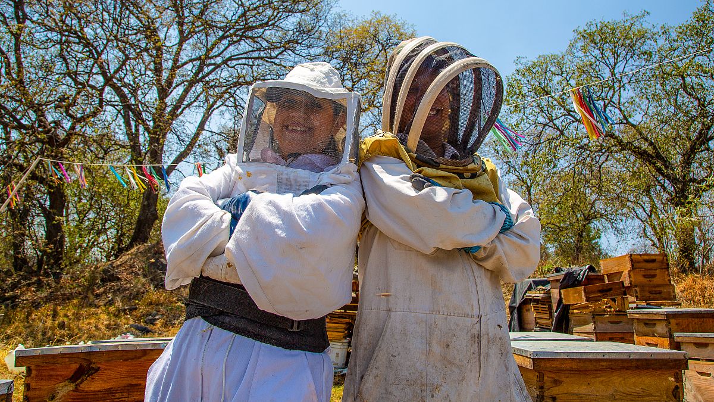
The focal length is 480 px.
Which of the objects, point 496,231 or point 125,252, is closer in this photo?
point 496,231

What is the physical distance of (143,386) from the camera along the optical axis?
2674 millimetres

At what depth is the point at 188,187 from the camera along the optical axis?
5.64 feet

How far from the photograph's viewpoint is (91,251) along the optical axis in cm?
1289

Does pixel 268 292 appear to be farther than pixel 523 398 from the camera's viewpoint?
No

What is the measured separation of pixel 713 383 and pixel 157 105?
10963mm

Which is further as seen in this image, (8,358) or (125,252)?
(125,252)

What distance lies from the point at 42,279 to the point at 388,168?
412 inches

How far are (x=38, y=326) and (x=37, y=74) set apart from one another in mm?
5410

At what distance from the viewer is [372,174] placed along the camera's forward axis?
190cm

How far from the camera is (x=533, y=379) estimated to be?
2426mm

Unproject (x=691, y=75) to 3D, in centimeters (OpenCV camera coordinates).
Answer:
(924, -346, 1323)

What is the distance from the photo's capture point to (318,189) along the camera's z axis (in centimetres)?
167

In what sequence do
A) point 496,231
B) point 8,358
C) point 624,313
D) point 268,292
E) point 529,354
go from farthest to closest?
point 624,313, point 8,358, point 529,354, point 496,231, point 268,292

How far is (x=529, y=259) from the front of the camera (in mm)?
1931

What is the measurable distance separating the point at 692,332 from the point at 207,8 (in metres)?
12.3

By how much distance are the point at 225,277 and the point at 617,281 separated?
6471 millimetres

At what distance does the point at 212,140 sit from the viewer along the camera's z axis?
12.2 m

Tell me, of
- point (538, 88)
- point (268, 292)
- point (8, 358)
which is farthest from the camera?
point (538, 88)

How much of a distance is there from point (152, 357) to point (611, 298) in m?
6.18

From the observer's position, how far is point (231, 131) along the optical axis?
1218 cm

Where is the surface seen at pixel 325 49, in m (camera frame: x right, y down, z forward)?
(-0.90, -4.31, 13.62)

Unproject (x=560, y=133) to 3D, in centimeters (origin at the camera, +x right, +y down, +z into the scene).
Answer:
(594, -196, 1400)
